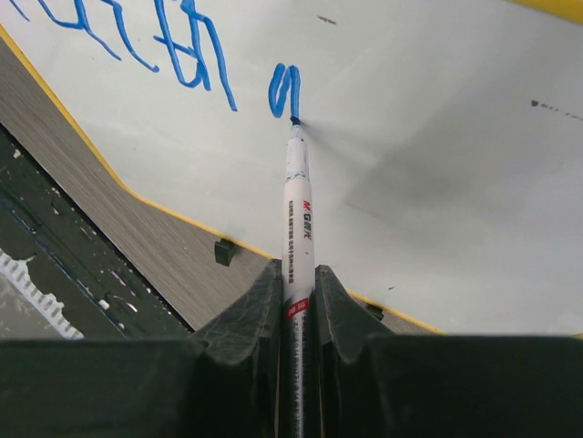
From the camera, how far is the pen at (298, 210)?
around 128 millimeters
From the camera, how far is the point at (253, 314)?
around 94 millimeters
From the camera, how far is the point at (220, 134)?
around 203 millimeters
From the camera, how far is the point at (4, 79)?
around 402 millimeters
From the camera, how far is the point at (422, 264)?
around 229 millimeters
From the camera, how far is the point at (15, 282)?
around 447 millimeters
